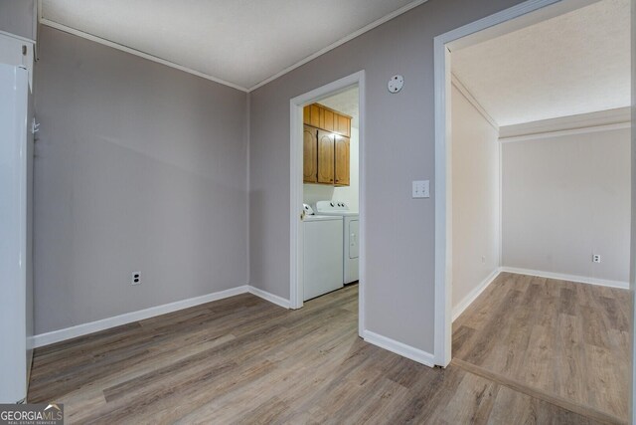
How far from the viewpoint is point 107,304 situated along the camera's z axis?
7.64 feet

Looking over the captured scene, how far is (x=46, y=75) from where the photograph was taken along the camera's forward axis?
204 cm

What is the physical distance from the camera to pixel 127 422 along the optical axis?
133 cm

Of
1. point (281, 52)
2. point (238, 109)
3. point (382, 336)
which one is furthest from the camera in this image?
point (238, 109)

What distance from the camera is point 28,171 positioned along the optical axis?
59.8 inches

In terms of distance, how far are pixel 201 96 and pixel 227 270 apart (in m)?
1.92

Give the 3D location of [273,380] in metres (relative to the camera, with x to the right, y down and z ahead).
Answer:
(-0.27, 1.02, 1.66)

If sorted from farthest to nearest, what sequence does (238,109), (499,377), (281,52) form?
(238,109)
(281,52)
(499,377)

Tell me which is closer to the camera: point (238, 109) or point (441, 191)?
point (441, 191)

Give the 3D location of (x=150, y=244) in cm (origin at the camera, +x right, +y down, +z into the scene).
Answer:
(-158, 30, 256)

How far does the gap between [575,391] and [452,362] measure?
63 cm

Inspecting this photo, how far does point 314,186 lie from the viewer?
13.6ft

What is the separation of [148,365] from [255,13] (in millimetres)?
2541

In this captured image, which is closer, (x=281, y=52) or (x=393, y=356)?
(x=393, y=356)

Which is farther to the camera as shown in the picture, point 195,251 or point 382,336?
point 195,251

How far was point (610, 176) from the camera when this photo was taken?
3.67 m

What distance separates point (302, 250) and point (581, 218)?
405cm

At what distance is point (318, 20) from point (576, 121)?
13.4 feet

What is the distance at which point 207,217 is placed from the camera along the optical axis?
9.69 feet

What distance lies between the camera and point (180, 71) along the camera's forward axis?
8.96 feet

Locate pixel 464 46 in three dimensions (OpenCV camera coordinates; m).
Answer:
(0.93, -1.05, 1.73)

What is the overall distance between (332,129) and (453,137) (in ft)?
5.78

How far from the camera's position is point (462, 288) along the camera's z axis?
2.82 m
